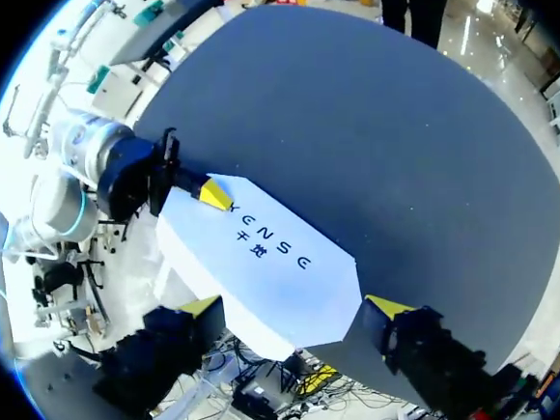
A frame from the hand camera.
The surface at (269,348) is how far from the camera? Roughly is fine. Around 16 centimetres.
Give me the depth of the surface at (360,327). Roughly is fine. Around 26 centimetres.
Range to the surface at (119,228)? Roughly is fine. Around 162 centimetres.
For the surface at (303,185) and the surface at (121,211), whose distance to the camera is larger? The surface at (303,185).
